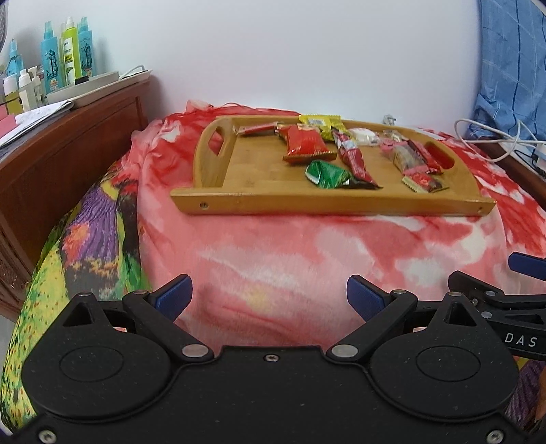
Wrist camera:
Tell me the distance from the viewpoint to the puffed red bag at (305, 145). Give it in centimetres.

Roughly 29.2 centimetres from the viewpoint.

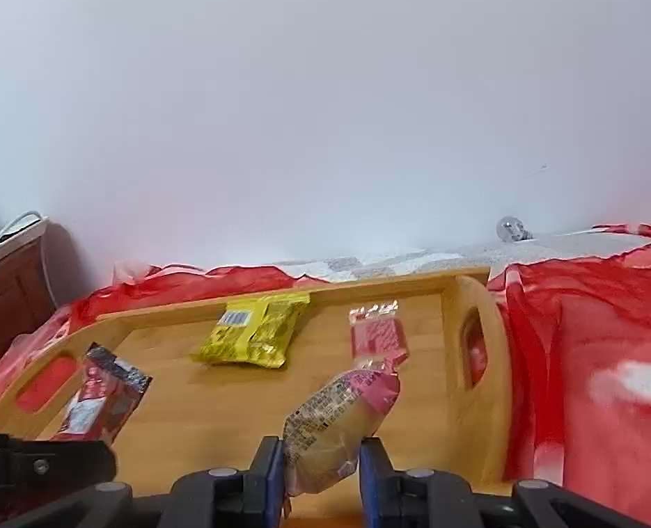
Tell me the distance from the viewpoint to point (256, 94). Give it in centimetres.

Roughly 61.4 centimetres from the viewpoint.

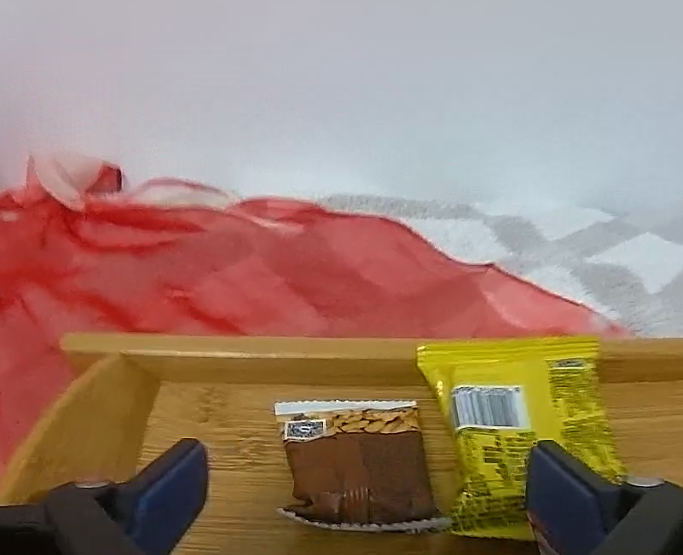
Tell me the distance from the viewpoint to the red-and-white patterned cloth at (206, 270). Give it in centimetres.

Roughly 34.1 centimetres from the viewpoint.

